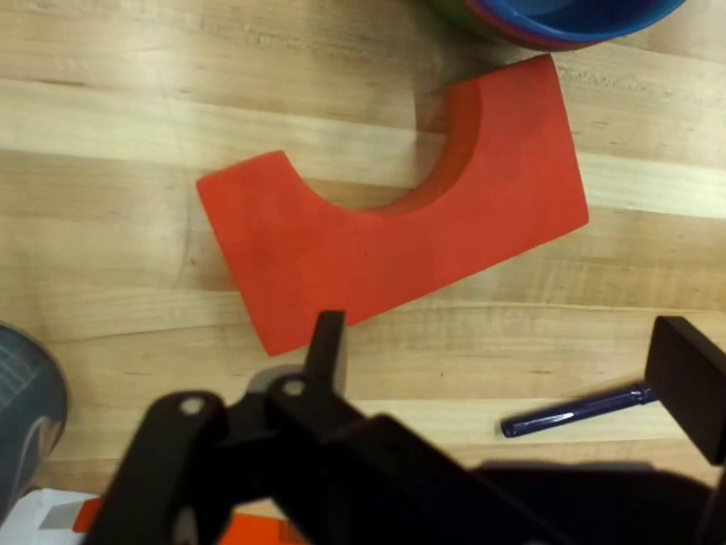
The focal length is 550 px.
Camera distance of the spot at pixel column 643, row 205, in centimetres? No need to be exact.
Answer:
The depth is 29 centimetres.
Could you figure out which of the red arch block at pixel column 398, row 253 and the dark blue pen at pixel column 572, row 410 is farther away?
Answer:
The dark blue pen is deeper.
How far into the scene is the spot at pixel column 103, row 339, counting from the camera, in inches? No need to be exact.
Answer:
I'd say 10 inches.
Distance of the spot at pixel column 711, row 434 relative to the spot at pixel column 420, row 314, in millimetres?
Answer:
They're about 155 millimetres apart.
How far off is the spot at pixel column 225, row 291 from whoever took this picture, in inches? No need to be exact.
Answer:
About 10 inches from the camera.
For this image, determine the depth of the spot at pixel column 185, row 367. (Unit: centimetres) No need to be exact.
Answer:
About 25 centimetres from the camera.
